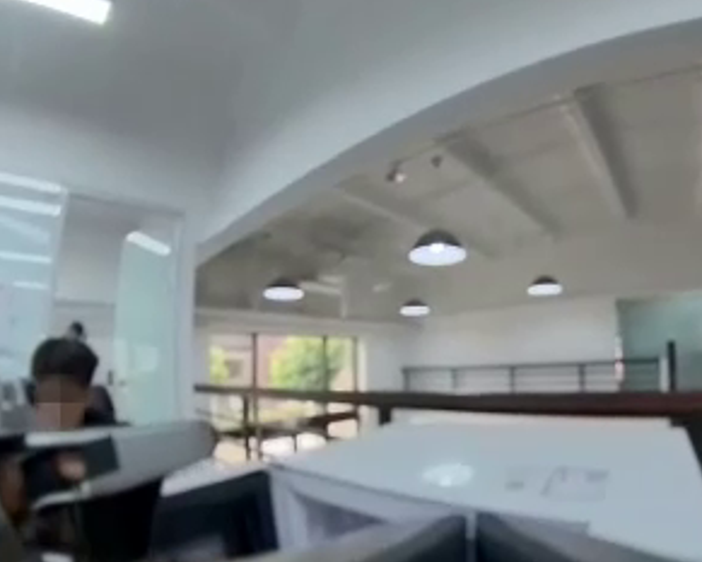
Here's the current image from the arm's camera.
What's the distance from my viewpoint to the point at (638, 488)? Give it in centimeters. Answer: 18.3
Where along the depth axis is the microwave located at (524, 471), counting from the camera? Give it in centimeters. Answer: 27.1
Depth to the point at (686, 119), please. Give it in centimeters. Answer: 243.2
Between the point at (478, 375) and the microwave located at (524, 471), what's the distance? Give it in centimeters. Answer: 538.6
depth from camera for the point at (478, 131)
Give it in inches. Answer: 138.2
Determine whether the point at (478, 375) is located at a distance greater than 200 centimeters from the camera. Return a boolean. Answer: True
